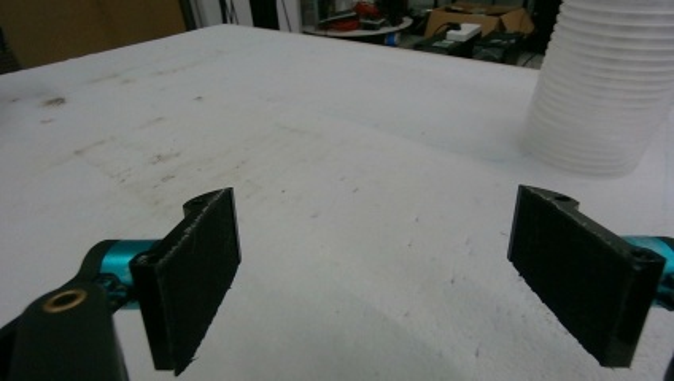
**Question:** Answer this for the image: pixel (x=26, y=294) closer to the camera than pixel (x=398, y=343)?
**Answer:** No

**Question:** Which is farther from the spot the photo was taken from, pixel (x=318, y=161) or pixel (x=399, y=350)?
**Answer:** Pixel (x=318, y=161) is farther.

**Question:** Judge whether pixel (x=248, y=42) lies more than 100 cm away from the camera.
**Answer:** No

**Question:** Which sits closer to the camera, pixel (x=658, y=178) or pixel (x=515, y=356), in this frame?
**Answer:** Closer: pixel (x=515, y=356)

